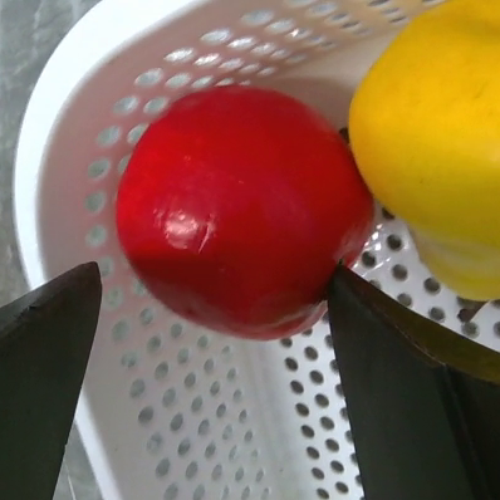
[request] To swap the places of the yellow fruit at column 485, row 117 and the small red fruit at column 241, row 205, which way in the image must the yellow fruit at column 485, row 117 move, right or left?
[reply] left
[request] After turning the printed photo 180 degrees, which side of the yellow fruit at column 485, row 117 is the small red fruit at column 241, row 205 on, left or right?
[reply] right
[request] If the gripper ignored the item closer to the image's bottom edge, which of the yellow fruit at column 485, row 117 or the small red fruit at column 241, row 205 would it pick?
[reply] the yellow fruit
